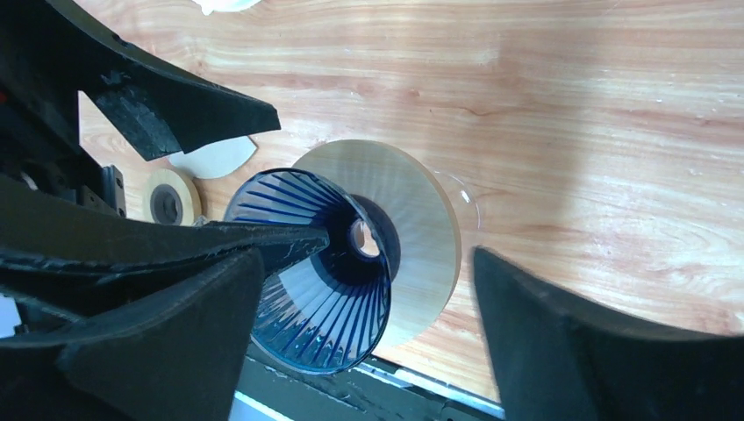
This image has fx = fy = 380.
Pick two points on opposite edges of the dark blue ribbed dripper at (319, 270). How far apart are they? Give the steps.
Physical size ~ 8.9 cm
Opposite edges: (297, 169), (342, 369)
Apparent size = sqrt((342 - 297)**2 + (369 - 169)**2) = 205 px
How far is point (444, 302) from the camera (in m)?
0.192
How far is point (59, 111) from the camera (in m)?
0.143
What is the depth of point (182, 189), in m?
0.452
